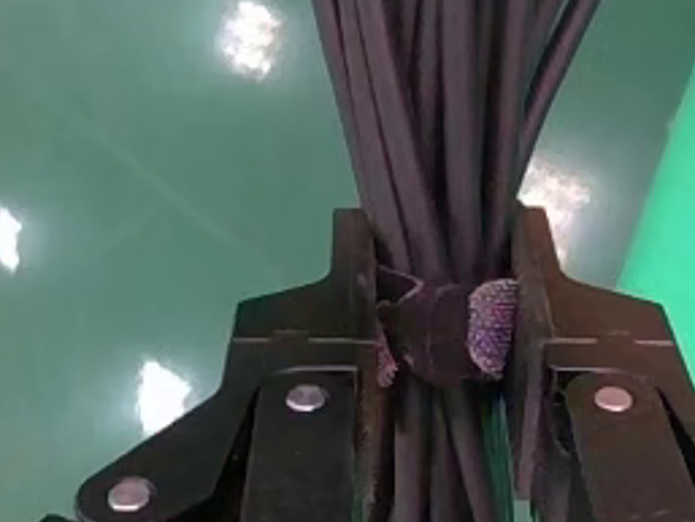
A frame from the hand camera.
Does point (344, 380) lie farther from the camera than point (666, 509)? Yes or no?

yes

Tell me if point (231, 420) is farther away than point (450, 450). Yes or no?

no

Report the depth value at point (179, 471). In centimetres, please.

approx. 11.4 cm

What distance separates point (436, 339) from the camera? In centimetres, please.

approx. 15.2 cm

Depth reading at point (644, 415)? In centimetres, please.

approx. 11.9 cm

